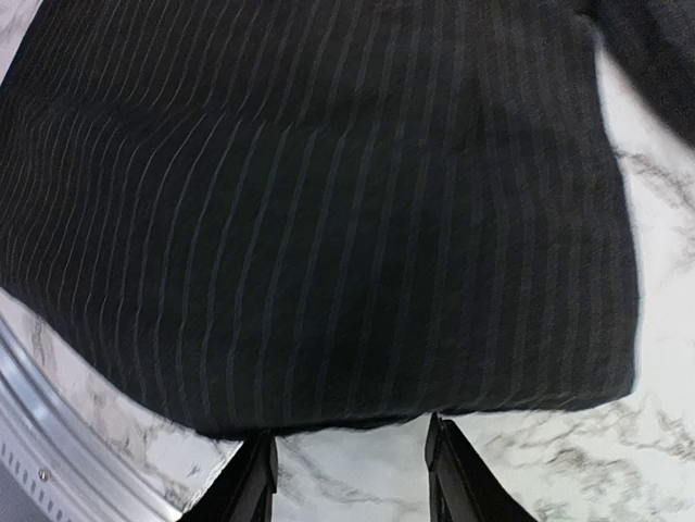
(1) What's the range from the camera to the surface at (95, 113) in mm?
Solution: ~187mm
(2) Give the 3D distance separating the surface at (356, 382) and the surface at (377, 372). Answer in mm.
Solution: ~9mm
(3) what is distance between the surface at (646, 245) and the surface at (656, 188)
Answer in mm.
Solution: ~35mm
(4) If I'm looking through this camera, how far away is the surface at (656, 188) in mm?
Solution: ~160mm
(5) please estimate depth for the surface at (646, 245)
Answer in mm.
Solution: ~160mm
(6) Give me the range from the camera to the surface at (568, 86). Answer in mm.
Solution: ~163mm
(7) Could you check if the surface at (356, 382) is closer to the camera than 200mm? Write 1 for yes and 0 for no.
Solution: 1
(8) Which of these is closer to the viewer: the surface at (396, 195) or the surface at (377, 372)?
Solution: the surface at (377, 372)
